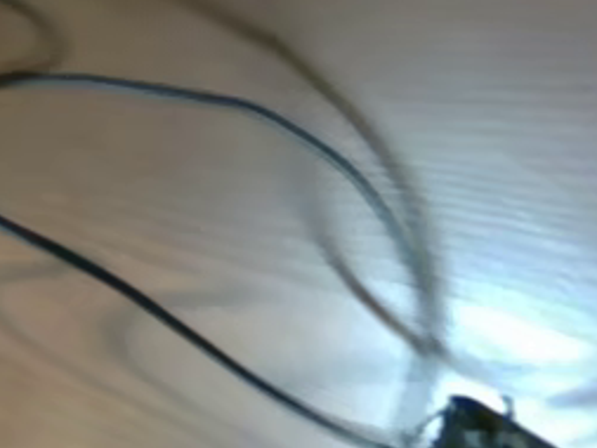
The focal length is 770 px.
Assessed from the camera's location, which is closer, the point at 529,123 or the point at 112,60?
the point at 529,123

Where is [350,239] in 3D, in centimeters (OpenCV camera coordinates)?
(1.8, 0.6, 31.1)

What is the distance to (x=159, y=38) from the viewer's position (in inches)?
12.45

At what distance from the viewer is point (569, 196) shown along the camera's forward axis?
272 mm

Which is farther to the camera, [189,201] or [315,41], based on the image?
[189,201]

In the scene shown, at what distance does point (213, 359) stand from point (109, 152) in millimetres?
109

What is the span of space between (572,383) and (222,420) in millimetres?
155

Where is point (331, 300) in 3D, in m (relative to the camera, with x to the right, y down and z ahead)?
(0.012, 0.031, 0.323)

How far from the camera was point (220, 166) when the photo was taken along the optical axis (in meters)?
0.324

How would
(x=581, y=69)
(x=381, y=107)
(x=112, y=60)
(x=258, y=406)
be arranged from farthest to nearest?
1. (x=258, y=406)
2. (x=112, y=60)
3. (x=381, y=107)
4. (x=581, y=69)

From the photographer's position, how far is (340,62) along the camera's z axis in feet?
0.943

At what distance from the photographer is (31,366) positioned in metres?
0.424

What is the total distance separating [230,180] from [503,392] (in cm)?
13.0

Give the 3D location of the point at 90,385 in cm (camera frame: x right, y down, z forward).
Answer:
(-11.2, 8.8, 40.5)

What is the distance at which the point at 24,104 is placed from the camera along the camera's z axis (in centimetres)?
36.0

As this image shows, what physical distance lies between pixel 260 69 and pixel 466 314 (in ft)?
0.389

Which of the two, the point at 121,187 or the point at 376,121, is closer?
the point at 376,121

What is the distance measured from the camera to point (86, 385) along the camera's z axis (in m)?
0.407

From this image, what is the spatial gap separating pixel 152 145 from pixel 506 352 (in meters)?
0.163

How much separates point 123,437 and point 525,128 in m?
0.260

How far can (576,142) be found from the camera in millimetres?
266

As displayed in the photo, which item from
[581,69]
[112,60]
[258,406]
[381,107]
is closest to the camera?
[581,69]

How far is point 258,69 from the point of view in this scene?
0.990 ft
